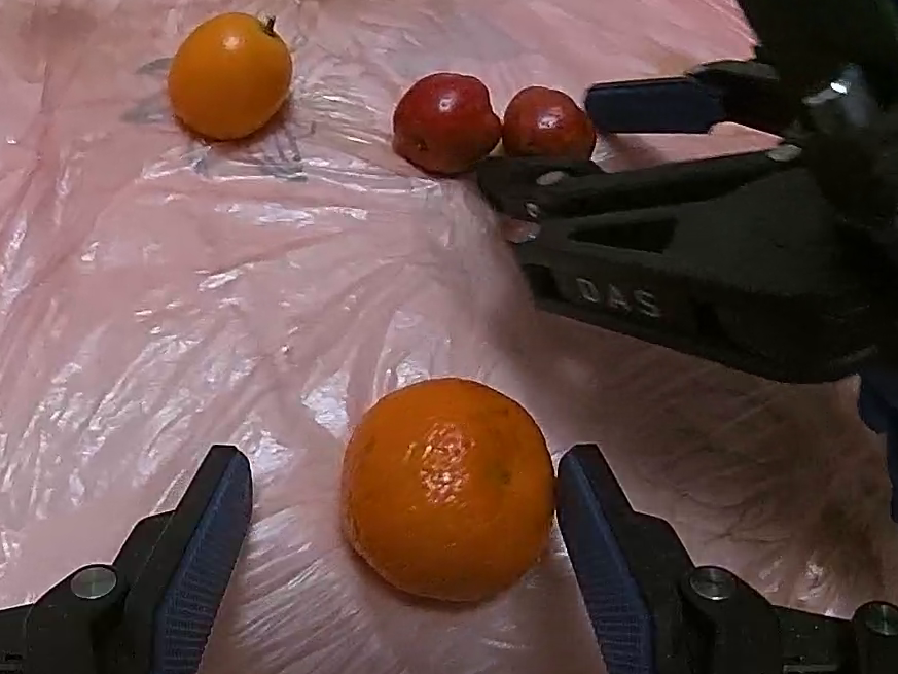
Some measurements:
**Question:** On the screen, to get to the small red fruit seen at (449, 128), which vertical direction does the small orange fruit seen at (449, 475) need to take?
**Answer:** Up

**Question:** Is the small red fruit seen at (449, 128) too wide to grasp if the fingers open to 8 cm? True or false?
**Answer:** False

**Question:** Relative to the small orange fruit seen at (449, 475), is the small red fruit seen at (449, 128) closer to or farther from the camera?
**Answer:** Farther

